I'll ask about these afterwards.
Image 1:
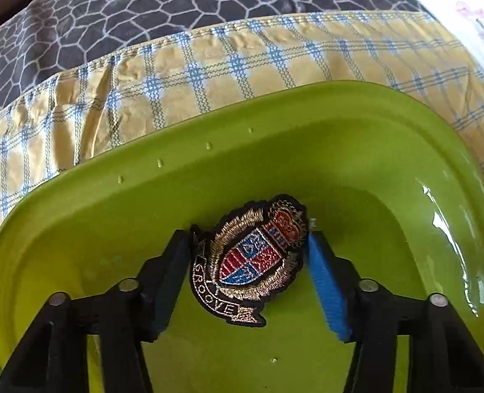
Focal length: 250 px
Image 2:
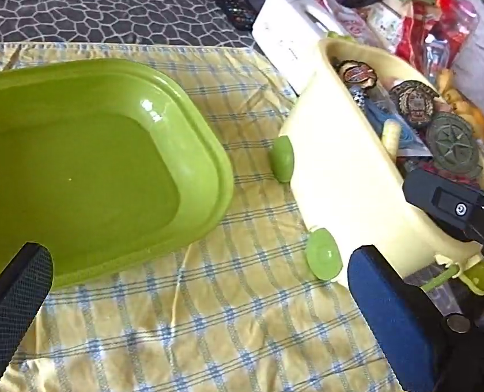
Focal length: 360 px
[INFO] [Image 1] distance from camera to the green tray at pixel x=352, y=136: 11 cm
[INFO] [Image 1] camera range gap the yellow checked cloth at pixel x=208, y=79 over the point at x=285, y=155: 4 cm
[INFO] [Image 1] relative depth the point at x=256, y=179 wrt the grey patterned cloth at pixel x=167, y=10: -6 cm
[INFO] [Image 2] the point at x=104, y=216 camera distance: 30 cm
